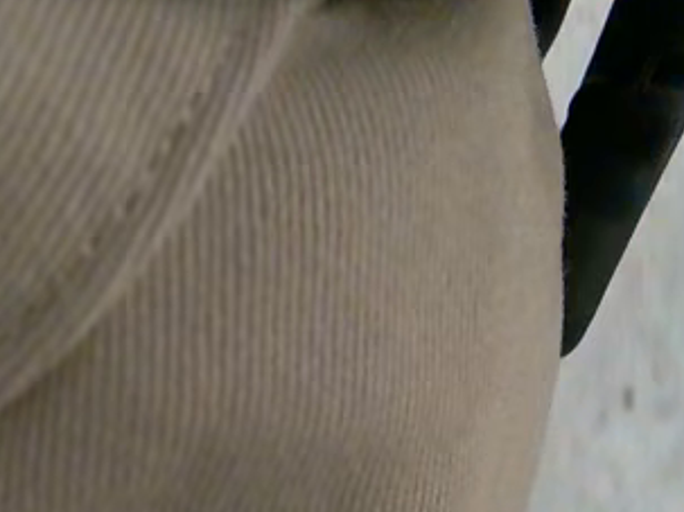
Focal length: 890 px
[INFO] the surface at (x=558, y=501) depth (from camera): 476 mm
[INFO] the surface at (x=556, y=461) depth (from camera): 484 mm
[INFO] the surface at (x=667, y=470) depth (from camera): 482 mm
[INFO] the surface at (x=678, y=312) depth (from camera): 514 mm
[INFO] range the surface at (x=678, y=312) to the surface at (x=556, y=461): 111 mm
[INFO] distance between the surface at (x=558, y=501) and the surface at (x=667, y=470): 60 mm
